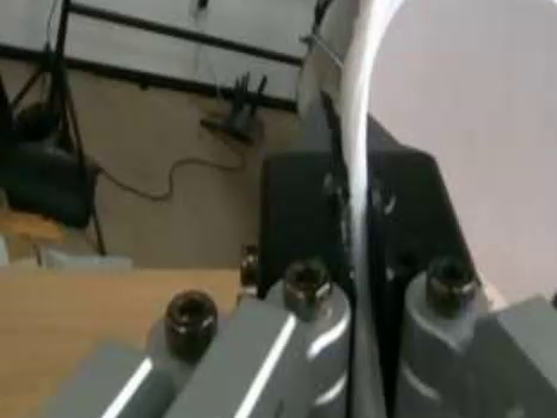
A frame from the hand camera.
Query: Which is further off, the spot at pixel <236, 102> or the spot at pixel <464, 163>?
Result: It would be the spot at pixel <236, 102>.
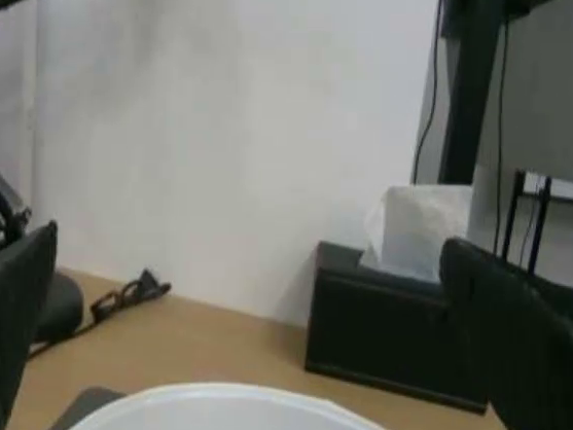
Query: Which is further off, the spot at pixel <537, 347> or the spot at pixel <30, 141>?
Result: It would be the spot at pixel <30, 141>.
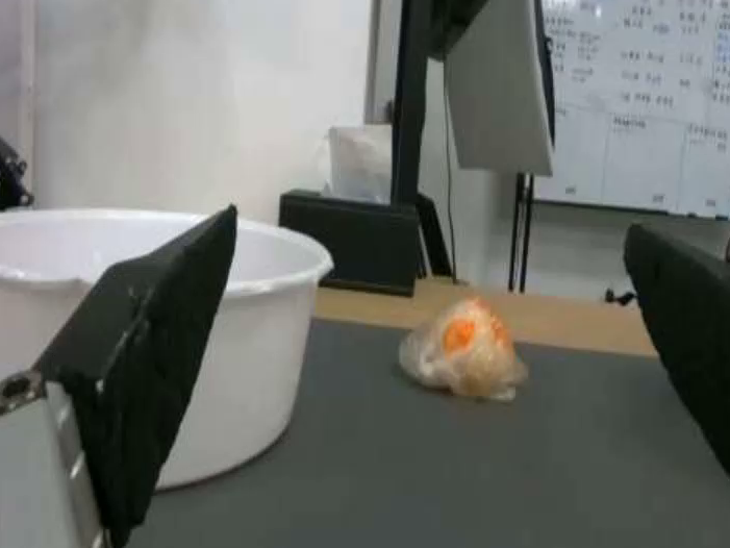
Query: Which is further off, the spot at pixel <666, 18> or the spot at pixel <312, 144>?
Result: It would be the spot at pixel <666, 18>.
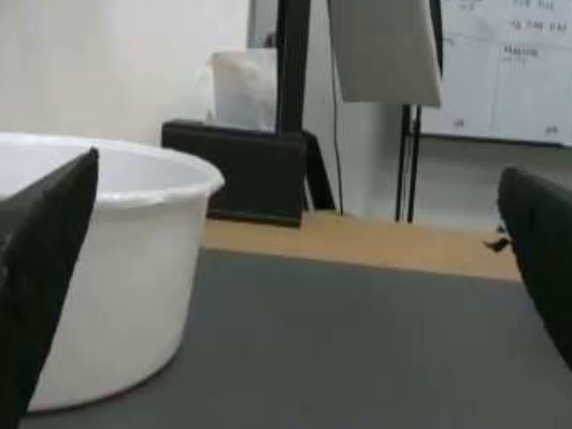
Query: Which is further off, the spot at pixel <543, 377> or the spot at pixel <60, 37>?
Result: It would be the spot at pixel <60, 37>.
